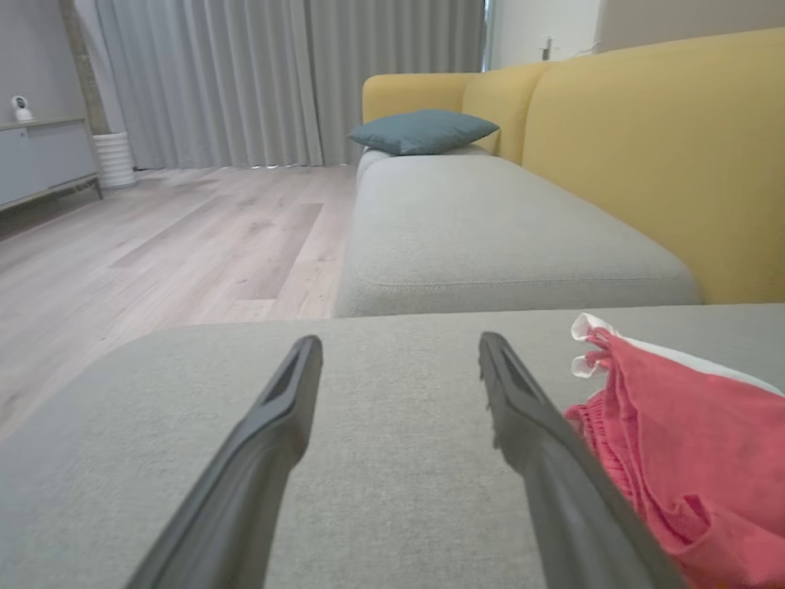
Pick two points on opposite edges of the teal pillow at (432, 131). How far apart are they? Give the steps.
Actual span ≈ 63.8 cm
Edge pixels: (349, 134), (497, 130)
Span in the image = √((497 - 349)² + (134 - 130)²) = 148 px
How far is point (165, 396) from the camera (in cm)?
31.2
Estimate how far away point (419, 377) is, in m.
0.314
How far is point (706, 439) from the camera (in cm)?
18.2
